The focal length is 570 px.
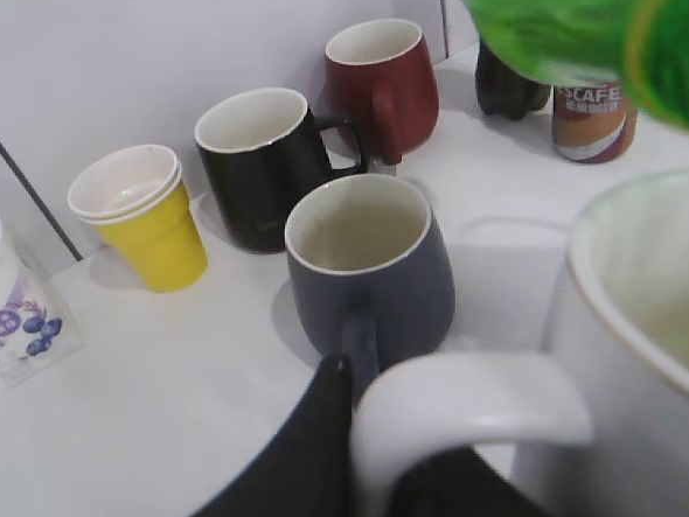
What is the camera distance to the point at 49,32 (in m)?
0.377

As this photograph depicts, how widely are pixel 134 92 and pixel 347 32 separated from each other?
176 mm

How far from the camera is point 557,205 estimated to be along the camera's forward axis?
39.8 centimetres

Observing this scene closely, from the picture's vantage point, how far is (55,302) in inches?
14.91

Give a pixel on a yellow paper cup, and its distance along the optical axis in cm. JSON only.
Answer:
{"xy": [143, 214], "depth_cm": 35.5}

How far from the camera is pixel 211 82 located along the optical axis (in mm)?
458

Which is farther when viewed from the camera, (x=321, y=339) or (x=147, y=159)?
(x=147, y=159)

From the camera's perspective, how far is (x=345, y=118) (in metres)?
0.403

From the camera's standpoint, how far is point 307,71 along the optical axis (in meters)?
0.505

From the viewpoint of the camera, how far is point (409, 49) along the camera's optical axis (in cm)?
42.8

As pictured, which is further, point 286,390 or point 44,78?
point 44,78

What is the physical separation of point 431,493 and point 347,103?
40.8 centimetres

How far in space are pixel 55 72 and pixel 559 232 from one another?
1.161 ft

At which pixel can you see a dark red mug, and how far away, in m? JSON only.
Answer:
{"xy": [381, 84], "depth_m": 0.427}

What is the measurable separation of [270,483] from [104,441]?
0.296 meters

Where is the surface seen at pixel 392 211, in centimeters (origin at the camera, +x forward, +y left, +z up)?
(31.8, -2.7, 2.6)

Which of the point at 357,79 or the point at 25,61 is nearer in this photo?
the point at 25,61

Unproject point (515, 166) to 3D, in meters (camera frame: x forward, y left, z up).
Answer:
(0.439, -0.131, 0.071)

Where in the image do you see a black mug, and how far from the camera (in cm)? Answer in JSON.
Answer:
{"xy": [264, 161], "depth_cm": 37.2}

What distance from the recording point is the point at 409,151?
472 mm
